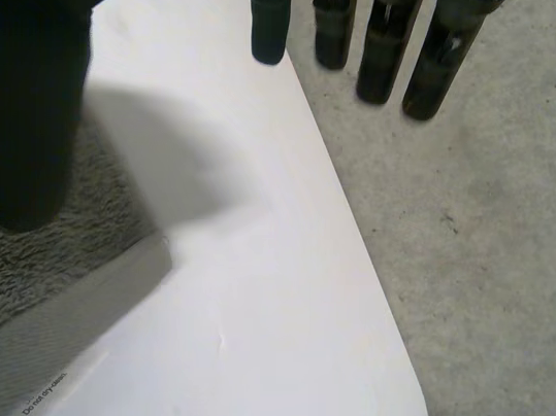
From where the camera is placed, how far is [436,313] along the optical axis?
1.740 feet

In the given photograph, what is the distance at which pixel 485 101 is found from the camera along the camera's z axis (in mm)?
471

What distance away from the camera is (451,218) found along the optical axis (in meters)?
0.505

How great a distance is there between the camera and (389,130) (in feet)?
1.689

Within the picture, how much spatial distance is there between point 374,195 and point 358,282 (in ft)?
0.382

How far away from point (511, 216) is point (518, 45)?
190 millimetres

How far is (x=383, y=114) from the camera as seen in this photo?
0.514 metres

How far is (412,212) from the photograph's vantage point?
20.51 inches

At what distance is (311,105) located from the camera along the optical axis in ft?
1.790

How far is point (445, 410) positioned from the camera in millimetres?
547

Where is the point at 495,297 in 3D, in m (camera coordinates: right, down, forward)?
(0.261, 0.107, 0.501)

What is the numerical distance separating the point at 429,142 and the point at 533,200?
0.130m

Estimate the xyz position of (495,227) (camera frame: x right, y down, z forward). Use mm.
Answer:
(255, 22, 489)

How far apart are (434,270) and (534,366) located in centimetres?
15.5

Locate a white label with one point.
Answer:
(54,393)
